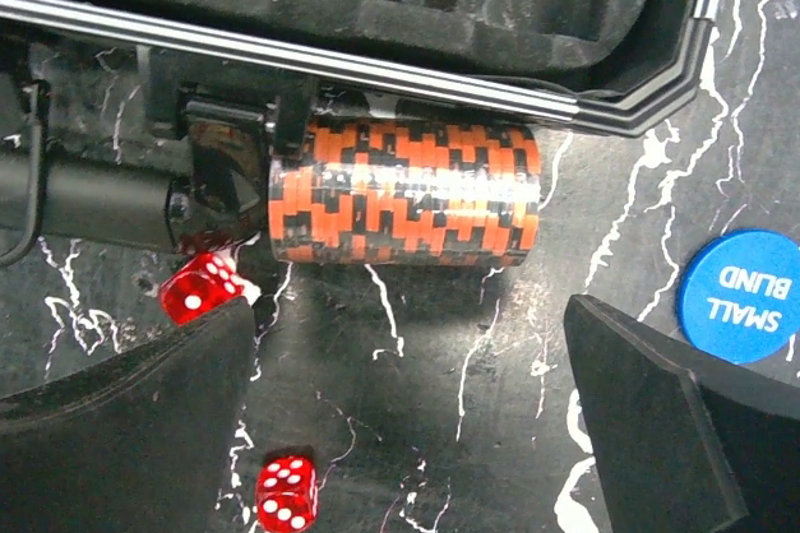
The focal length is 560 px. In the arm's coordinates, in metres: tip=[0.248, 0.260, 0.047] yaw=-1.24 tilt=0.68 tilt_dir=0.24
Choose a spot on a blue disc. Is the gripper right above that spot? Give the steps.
Blue disc: pixel (745, 284)
Going straight down, the gripper lands at: (386, 272)
Gap right in the image: about 0.124 m
Gap up in the image: about -0.008 m
Image right, in the arm's axes = (cos(yaw), sin(yaw)) = (cos(-1.24), sin(-1.24)) = (0.325, -0.946)
Image up, in the arm's axes = (-sin(yaw), cos(yaw)) = (0.946, 0.325)
Move = gap right * image right + gap up * image up = 0.124 * (0.325, -0.946) + (-0.008) * (0.946, 0.325) = (0.033, -0.120) m
New position = tip + move = (0.248, 0.260) + (0.033, -0.120) = (0.281, 0.140) m
Length of the move = sqrt(0.033^2 + (-0.120)^2) = 0.124 m
Lined up (within 0.02 m)? 0.124 >= 0.02, so no
